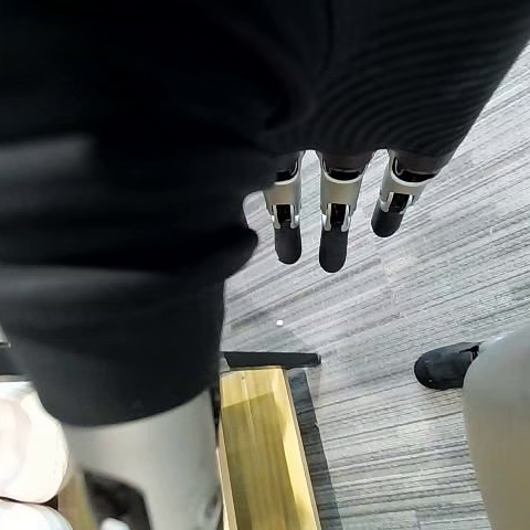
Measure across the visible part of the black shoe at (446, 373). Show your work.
Physical size ≈ 6.5 cm
Opposite edges: (446, 347), (446, 389)
Size in the image = 389 - 347 = 42 px
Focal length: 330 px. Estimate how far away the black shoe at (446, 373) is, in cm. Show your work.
Distance = focal length * physical size / size in the image = 330 * 6.5 / 42 = 51.1 cm
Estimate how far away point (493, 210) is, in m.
0.541
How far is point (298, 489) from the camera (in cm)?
52.8
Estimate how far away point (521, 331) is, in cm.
15.8
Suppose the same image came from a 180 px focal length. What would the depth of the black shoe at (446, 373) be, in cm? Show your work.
Distance = focal length * physical size / size in the image = 180 * 6.5 / 42 = 27.9 cm
